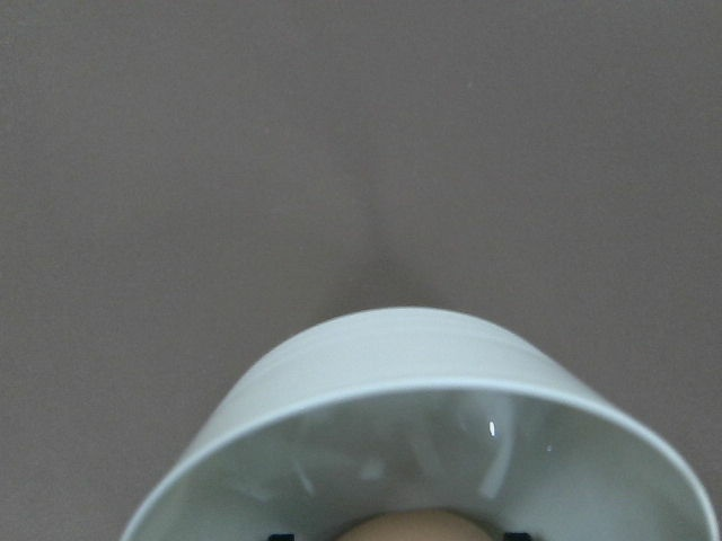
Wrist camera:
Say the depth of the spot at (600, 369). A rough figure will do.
6 in

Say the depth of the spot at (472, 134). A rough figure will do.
6 in

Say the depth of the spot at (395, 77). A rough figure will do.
6 in

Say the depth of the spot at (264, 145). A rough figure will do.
6 in

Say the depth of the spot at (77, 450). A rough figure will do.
6 in

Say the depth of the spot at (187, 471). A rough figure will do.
6 in

